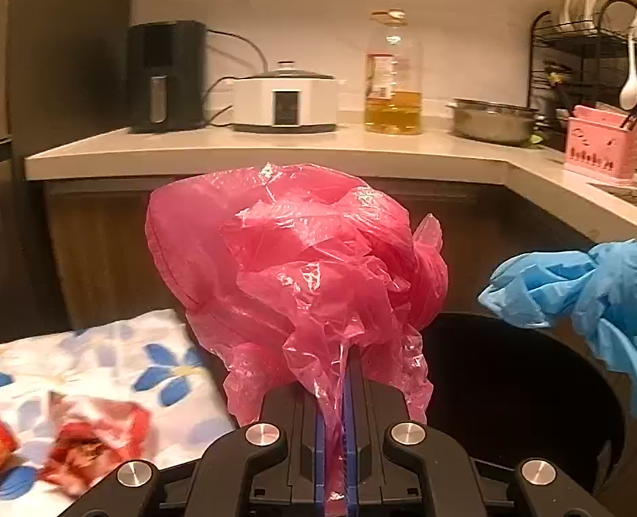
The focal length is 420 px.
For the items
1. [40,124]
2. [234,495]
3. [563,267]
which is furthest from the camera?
[40,124]

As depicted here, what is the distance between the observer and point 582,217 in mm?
479

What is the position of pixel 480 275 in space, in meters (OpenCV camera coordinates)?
(0.343, 0.037, 0.842)

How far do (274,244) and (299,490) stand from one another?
0.06 m

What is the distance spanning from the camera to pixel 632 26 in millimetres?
731

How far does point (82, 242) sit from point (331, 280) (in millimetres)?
872

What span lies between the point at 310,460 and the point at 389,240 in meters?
0.07

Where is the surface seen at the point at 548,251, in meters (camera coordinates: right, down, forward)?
(0.381, -0.011, 0.618)

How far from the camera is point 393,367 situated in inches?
4.82

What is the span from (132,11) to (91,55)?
0.30 m

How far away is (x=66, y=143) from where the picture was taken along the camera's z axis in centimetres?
87.0

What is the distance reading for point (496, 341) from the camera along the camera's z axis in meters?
0.36

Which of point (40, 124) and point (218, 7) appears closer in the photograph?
point (40, 124)

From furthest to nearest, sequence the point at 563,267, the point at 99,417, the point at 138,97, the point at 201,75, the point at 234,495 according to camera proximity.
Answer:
the point at 201,75, the point at 138,97, the point at 99,417, the point at 563,267, the point at 234,495

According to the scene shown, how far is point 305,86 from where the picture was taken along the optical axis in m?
0.92

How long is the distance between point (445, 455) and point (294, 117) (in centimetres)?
94.2

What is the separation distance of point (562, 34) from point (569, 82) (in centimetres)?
16.0

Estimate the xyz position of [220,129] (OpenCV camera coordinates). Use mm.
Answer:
(-262, -343, 1059)

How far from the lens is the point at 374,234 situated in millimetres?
120

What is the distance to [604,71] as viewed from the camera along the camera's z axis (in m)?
0.99

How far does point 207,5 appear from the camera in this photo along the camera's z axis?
3.595ft

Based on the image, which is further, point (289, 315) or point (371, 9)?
point (371, 9)
